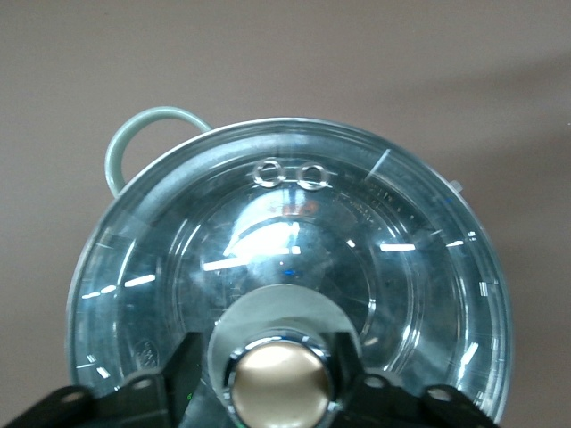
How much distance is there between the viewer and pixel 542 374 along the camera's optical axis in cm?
31.6

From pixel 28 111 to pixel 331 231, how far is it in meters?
0.319

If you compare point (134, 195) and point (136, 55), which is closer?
point (134, 195)

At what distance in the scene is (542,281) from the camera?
315mm

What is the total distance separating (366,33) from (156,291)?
284mm

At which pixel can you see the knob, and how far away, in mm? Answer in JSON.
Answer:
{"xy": [281, 384], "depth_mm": 129}

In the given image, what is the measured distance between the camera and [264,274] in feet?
0.642

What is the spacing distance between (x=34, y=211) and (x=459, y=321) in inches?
14.54

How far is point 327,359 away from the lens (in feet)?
0.433

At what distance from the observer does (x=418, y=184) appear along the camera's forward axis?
179 mm

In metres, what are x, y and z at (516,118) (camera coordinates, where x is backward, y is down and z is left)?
(-0.314, -0.091, -0.209)

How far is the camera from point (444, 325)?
0.193m

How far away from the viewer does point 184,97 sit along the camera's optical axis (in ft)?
1.056

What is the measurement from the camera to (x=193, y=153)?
17.2 cm

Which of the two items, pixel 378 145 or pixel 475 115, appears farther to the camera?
pixel 475 115

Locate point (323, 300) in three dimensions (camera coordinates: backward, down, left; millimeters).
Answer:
(-155, 37, -16)

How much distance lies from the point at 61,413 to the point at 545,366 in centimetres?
38.1

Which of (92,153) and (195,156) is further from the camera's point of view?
(92,153)
